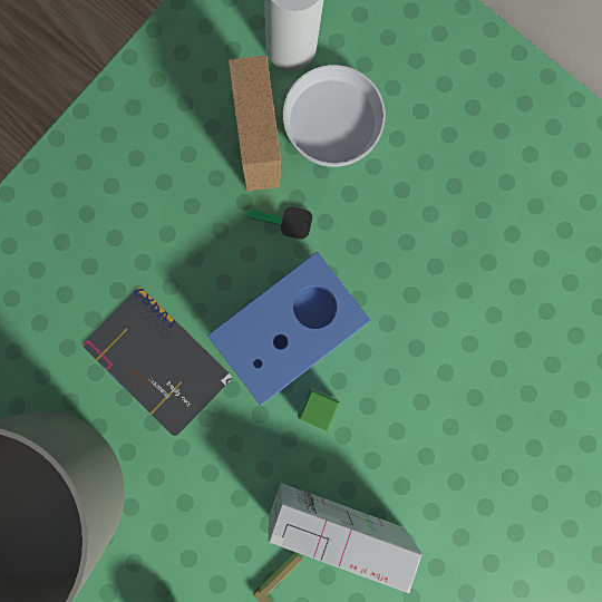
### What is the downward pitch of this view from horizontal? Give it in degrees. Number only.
86

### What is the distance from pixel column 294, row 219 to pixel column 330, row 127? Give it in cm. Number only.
6.5

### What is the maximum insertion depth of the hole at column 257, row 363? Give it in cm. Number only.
0.4

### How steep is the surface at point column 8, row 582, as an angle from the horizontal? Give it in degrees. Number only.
86

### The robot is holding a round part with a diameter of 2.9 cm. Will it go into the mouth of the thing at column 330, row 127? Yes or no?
yes

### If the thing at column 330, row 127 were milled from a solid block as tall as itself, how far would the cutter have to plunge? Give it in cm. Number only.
1.1

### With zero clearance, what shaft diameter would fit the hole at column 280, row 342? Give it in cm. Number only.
0.9

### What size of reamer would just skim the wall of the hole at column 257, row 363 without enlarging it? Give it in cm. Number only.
0.6

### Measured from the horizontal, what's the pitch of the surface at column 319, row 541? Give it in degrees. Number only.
0

